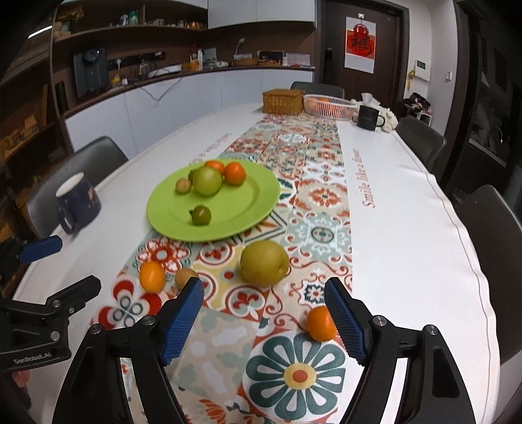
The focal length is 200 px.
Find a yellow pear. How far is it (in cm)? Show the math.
Pixel: (264, 263)
Edges: (238, 267), (289, 260)
Size in the image = √((289 - 238)² + (267 - 260)²) = 51 px
Physical size ≈ 5.1 cm
Distance from the camera = focal length · physical size / size in the image = 200 · 5.1 / 51 = 20.0 cm
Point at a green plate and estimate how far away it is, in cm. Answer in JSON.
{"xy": [248, 202], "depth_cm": 30.7}
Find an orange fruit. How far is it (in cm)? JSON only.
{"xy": [151, 277], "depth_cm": 18.8}
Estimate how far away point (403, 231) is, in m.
0.27
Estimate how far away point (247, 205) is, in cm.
30.2
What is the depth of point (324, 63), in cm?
156.2
